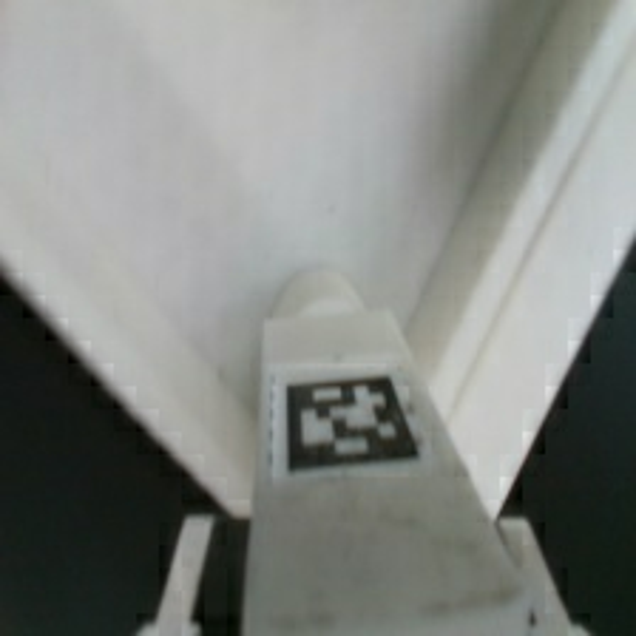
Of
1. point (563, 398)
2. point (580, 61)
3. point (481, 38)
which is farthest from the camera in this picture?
point (563, 398)

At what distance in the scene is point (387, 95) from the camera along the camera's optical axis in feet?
0.427

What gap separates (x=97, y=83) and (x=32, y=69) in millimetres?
17

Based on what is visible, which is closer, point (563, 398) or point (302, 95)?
point (302, 95)

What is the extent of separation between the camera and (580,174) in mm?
110

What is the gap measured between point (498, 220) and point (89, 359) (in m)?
0.102

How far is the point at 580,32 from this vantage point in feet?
0.373

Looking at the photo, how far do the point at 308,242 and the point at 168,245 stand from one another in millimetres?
40

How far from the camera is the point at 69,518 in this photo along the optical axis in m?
0.139

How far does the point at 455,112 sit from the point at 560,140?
0.031 metres

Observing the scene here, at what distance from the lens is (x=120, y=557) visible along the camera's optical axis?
0.466 feet

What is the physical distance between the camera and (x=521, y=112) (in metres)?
0.126

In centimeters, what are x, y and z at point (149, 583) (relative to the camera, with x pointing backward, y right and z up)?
(-14.4, -5.6, -4.9)

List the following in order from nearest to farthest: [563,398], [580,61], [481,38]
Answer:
1. [580,61]
2. [481,38]
3. [563,398]

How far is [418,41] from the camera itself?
12.9 cm

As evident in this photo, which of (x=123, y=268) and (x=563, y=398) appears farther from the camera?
(x=563, y=398)

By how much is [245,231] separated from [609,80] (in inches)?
3.79

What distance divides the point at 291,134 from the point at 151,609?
9.6 cm

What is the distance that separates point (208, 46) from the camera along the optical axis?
0.404 ft

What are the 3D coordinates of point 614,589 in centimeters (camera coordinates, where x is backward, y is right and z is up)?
(-16.4, 10.7, -5.7)

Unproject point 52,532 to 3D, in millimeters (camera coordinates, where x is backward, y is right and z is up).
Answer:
(-139, -83, -38)

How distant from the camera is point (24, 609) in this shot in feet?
0.464
